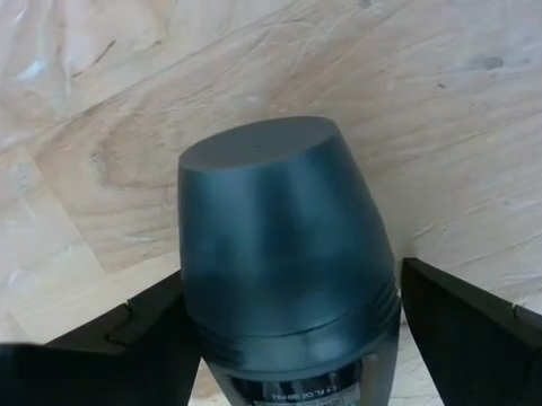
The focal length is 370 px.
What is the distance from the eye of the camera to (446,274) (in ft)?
0.299

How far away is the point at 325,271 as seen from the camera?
0.074m

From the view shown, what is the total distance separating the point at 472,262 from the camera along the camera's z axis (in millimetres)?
111

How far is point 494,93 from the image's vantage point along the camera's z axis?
92 mm

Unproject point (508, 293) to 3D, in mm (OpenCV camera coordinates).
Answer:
(75, 29, 113)

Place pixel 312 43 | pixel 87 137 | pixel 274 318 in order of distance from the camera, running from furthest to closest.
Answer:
pixel 87 137 → pixel 312 43 → pixel 274 318

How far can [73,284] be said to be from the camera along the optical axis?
0.146 m

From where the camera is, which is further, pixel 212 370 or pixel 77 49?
pixel 77 49

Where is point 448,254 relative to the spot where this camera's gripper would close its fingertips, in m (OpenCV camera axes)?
(0.044, -0.004, 0.002)

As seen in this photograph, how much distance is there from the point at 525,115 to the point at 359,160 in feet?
0.141

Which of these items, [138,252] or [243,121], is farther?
[138,252]

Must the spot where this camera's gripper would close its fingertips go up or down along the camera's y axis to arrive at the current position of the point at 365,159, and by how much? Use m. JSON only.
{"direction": "up", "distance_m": 0.033}

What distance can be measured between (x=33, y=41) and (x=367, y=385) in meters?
0.132

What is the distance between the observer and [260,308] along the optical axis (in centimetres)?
7.3

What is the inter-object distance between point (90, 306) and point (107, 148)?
7.1cm

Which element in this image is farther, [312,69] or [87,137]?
[87,137]

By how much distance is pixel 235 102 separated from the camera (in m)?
0.105

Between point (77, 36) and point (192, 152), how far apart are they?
5.4 centimetres

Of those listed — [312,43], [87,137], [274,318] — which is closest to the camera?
[274,318]

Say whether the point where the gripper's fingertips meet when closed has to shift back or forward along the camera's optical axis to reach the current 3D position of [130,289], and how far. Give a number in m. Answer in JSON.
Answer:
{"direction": "forward", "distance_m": 0.032}

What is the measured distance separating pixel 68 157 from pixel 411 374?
14.4 centimetres

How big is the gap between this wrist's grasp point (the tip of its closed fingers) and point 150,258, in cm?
6.0

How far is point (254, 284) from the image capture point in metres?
0.073

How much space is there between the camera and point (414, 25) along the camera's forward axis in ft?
0.293

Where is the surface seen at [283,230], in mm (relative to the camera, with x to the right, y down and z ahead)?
(3, 6, 73)

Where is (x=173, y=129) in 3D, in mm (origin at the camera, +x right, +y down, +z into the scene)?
(-30, -22, 111)
